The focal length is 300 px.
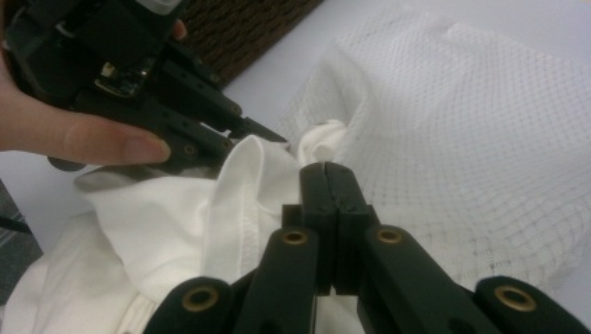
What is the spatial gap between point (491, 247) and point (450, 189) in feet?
0.149

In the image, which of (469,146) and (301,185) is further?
(469,146)

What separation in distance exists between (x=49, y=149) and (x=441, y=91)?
27.3 centimetres

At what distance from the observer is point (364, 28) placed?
0.325 metres

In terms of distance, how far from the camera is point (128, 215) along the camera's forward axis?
0.137 metres

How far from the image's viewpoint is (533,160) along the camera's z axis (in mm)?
216

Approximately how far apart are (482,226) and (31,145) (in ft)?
0.803

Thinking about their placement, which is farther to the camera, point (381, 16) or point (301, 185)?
point (381, 16)

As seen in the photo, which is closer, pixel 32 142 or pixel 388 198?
pixel 32 142

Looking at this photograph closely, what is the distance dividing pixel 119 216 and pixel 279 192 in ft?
0.245

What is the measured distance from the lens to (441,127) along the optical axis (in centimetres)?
24.6

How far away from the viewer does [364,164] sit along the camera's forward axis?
0.234m

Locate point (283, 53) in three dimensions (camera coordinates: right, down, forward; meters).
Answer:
(-0.013, -0.125, 0.334)

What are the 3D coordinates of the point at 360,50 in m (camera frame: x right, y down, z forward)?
(0.067, -0.119, 0.310)

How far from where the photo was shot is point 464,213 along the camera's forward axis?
0.206 m

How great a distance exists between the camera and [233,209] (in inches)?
4.86

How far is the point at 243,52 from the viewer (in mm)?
318
